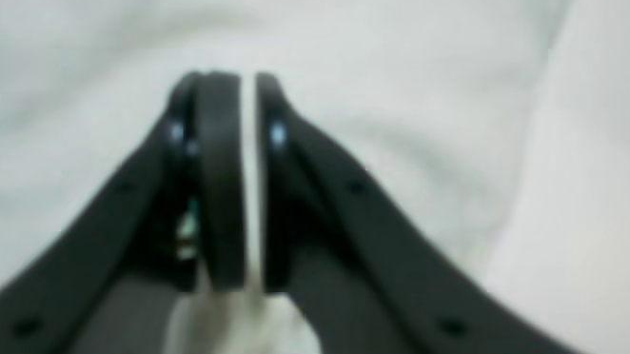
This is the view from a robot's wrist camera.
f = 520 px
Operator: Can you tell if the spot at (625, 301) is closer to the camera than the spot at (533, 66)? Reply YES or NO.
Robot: NO
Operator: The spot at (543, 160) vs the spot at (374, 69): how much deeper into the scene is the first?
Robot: 34mm
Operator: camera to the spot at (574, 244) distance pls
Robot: 235mm
